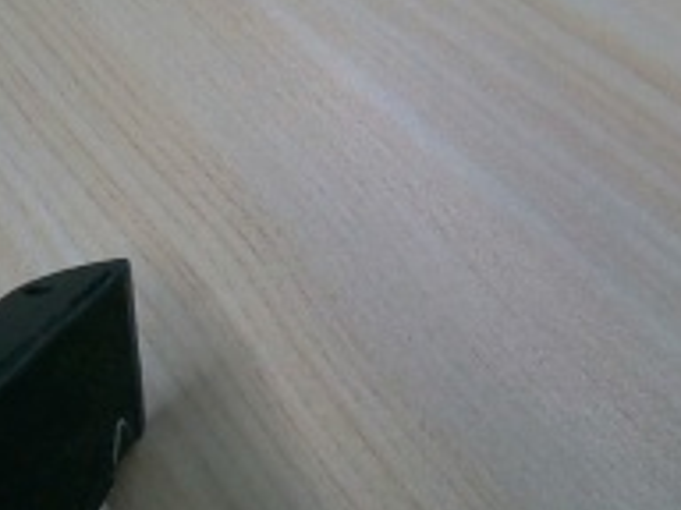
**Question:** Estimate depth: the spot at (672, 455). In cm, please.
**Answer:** Depth: 9.3 cm.

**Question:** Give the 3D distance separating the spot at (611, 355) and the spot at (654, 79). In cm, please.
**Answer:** Looks like 4.8 cm.

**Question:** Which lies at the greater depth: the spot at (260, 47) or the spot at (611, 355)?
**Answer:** The spot at (260, 47) is the farther one.

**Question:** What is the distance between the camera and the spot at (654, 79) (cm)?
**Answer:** Depth: 11.8 cm.

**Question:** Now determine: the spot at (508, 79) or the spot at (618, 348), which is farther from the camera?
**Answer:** The spot at (508, 79), I'd say.

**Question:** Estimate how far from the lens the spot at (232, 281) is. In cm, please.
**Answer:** That's 11.0 cm.

